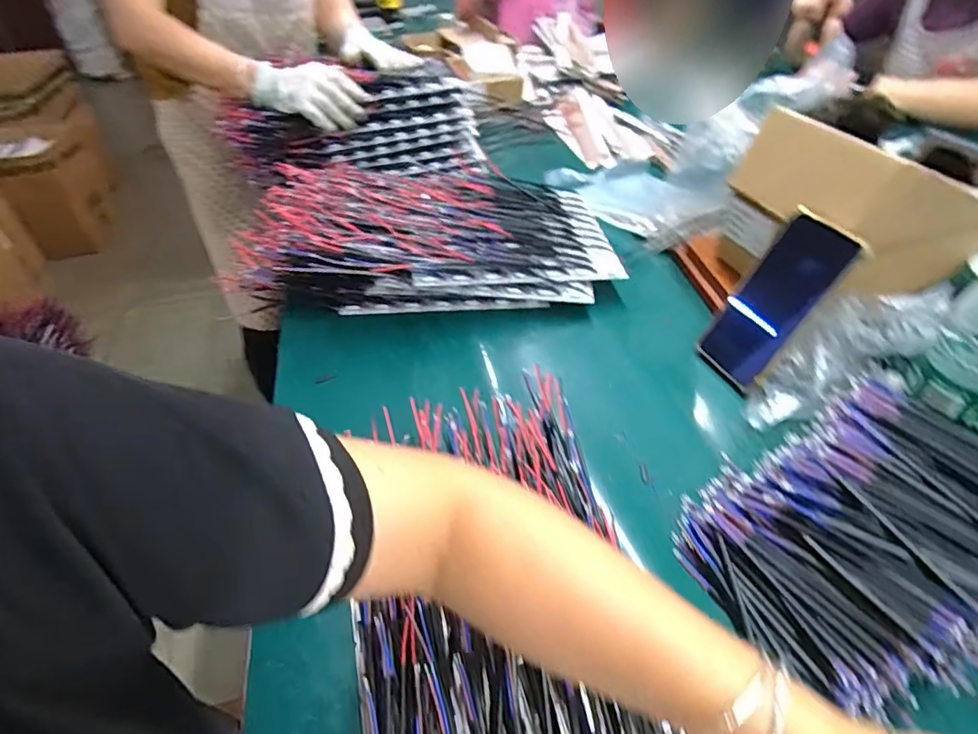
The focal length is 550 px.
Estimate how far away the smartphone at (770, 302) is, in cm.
52.6
